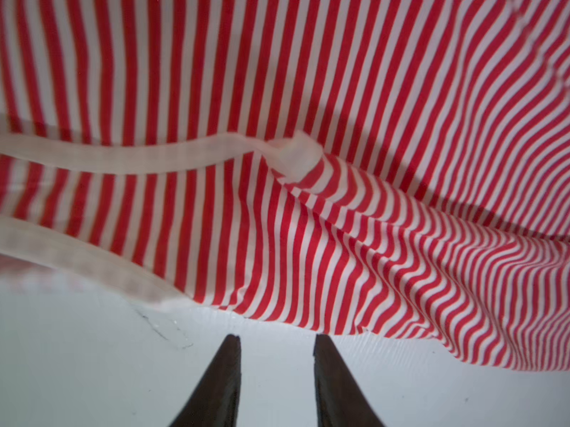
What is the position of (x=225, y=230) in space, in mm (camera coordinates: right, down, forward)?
(-33, 9, 131)

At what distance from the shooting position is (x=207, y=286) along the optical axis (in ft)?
0.429

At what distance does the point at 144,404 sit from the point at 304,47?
23.8 centimetres

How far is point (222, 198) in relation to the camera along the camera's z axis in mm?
129

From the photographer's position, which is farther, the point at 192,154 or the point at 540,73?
the point at 540,73

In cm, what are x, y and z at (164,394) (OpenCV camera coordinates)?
(-8.7, 12.2, 16.9)

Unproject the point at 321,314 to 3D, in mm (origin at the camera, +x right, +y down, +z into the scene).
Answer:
(24, 64, 163)

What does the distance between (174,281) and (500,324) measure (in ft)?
0.843

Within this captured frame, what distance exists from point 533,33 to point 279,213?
0.546ft

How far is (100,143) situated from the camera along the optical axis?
0.367ft

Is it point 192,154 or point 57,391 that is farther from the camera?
point 57,391

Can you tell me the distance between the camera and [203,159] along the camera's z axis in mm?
122

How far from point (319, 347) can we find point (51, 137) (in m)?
0.144

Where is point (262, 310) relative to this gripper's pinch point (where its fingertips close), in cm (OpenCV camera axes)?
(-1.1, 0.6, 5.4)

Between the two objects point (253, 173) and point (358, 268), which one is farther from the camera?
point (358, 268)

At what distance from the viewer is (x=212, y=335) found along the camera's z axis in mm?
161

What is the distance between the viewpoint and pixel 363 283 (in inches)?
6.26

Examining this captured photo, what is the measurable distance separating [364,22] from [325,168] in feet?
0.227

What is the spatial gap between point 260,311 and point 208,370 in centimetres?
7.7

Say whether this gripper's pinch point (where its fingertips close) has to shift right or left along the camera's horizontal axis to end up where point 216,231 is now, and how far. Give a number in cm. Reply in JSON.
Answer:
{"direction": "left", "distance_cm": 3.4}

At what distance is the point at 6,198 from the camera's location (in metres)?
0.108

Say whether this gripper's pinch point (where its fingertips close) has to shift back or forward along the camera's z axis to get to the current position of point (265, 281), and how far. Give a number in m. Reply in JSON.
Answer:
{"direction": "forward", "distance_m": 0.049}

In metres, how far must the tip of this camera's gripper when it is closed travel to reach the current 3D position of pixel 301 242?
0.062

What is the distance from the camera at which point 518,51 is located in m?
0.136

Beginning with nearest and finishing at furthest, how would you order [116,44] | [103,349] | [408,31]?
[116,44] → [408,31] → [103,349]

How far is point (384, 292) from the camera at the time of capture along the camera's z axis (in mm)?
163

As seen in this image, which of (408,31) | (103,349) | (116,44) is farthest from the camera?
(103,349)
